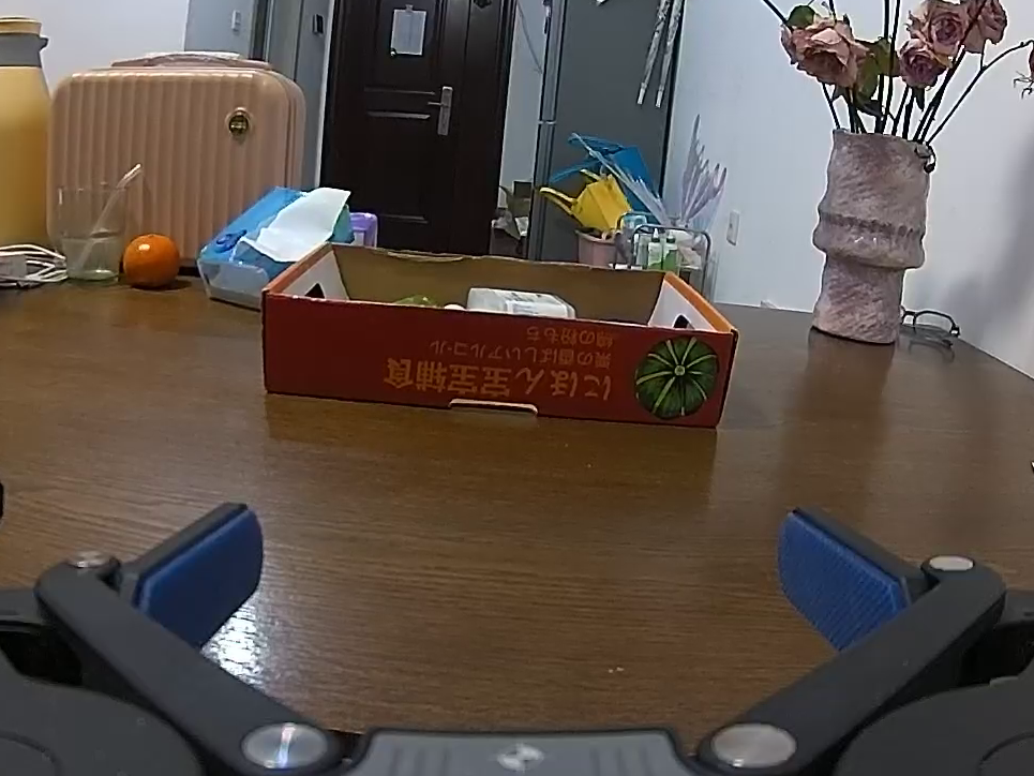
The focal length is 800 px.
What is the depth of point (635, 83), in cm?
331.9
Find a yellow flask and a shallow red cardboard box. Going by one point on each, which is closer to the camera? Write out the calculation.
Yellow flask: pixel (12, 140), depth ≈ 83.0 cm
Shallow red cardboard box: pixel (501, 372), depth ≈ 53.7 cm
Depths: 53.7 < 83.0
Closer to the camera: shallow red cardboard box
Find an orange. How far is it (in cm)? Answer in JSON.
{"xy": [150, 260], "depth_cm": 78.5}
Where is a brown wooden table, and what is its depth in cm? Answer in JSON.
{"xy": [466, 495], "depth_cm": 42.7}
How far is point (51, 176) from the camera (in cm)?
82.3
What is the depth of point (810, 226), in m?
1.662
